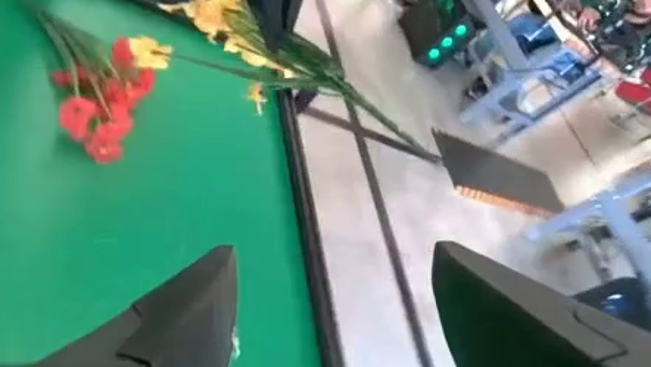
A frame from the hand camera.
the point at (513, 184) z distance from camera: 11 feet
range to the point at (421, 304): 7 feet
the point at (445, 158) distance to camera: 10 feet
depth reading for the point at (532, 112): 12 feet
the point at (226, 227) range from camera: 2 feet
Euclidean the point at (153, 218)–the point at (421, 304): 6 feet
